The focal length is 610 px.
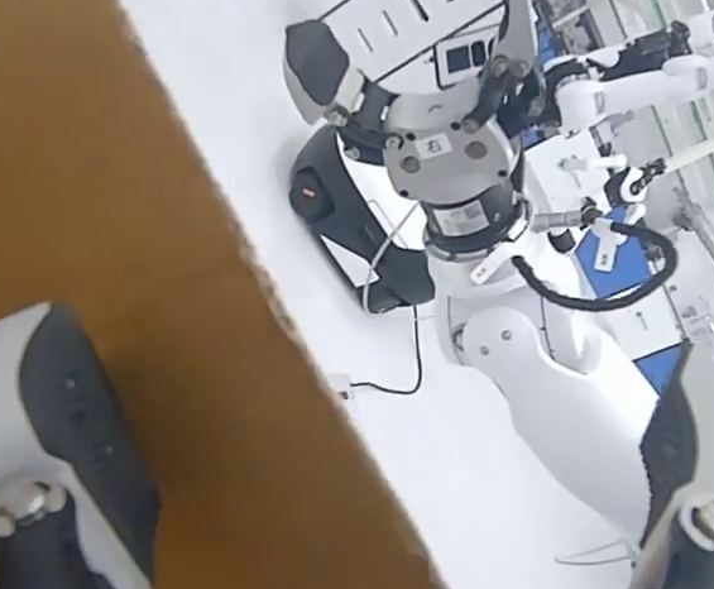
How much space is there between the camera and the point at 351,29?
2731 millimetres

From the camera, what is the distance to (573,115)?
175.5 cm

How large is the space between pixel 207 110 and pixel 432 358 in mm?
1372

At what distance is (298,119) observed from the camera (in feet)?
7.99

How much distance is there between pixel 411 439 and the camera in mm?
2149

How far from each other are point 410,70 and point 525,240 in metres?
2.56

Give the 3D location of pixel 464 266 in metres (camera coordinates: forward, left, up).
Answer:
(0.370, -0.067, 0.017)

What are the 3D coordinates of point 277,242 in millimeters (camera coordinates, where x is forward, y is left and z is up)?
(1920, 246, 165)

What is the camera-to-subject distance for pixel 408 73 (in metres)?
2.74

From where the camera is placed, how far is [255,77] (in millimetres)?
2258

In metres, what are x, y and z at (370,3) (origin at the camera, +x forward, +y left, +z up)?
(2.674, -0.062, 1.278)

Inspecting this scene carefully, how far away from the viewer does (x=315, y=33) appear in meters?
0.33

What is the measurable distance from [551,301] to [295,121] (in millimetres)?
2163

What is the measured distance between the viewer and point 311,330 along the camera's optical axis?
1885 millimetres

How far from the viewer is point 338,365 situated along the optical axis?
1925 mm
